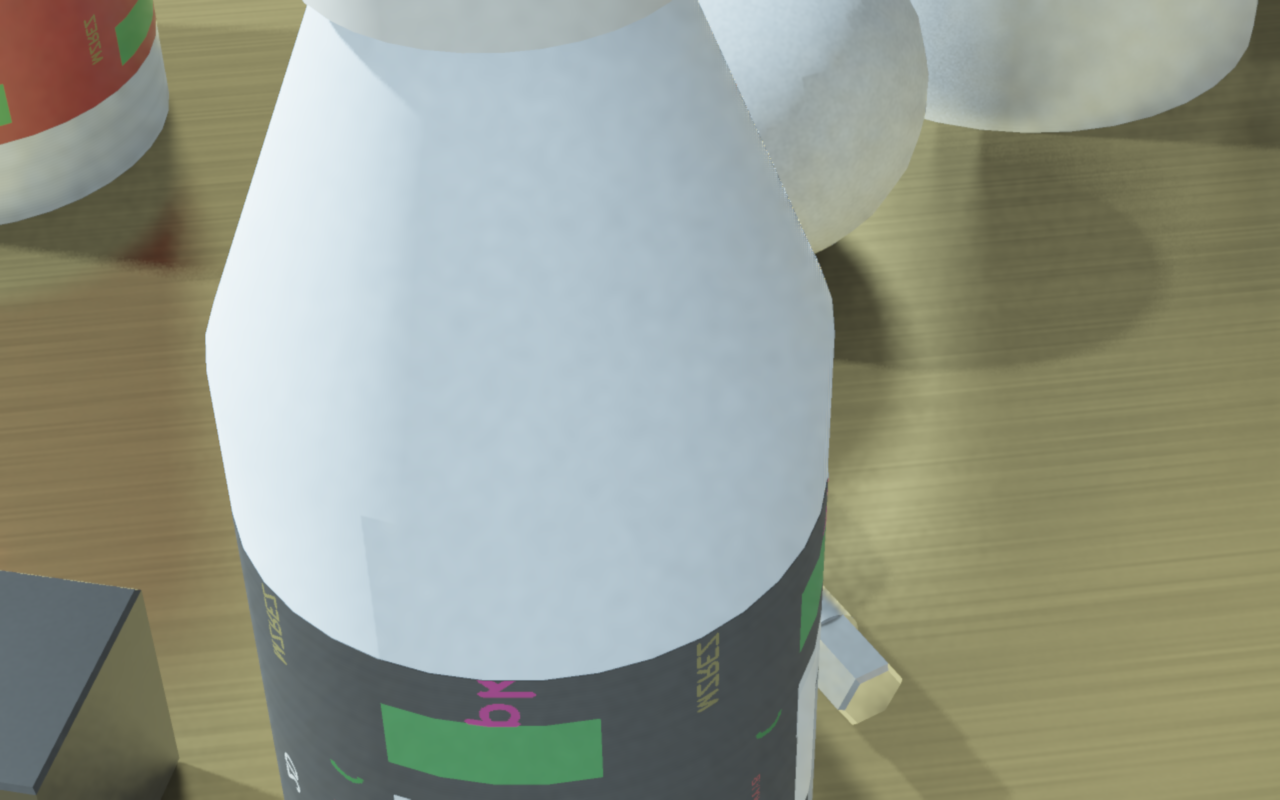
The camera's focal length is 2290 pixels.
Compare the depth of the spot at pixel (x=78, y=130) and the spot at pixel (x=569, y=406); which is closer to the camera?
The spot at pixel (x=569, y=406)

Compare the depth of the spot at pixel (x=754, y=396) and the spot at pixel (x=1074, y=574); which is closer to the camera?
The spot at pixel (x=754, y=396)

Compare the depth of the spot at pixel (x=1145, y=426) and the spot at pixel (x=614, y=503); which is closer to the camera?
The spot at pixel (x=614, y=503)

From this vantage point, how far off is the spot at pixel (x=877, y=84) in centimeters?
About 32.9 cm

